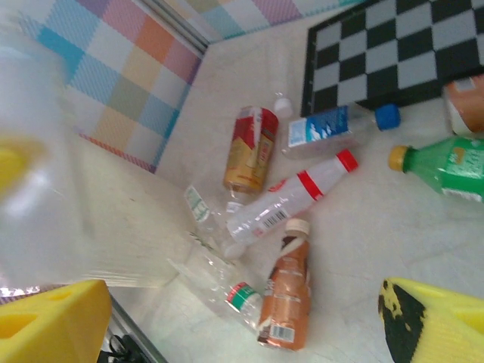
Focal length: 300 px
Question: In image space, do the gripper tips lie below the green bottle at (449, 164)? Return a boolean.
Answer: True

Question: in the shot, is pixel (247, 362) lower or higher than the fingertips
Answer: Lower

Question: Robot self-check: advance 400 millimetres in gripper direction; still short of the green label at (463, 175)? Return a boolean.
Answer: False

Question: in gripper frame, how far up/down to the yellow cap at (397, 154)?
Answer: 48 millimetres down

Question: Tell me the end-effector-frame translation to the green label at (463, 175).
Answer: 209 millimetres to the right, 44 millimetres down and 184 millimetres forward

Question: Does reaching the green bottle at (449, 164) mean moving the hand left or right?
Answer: Right

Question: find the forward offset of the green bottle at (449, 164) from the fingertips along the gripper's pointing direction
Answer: 196 millimetres

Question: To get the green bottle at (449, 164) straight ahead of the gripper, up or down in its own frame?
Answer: Down

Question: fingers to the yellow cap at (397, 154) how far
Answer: 310 millimetres

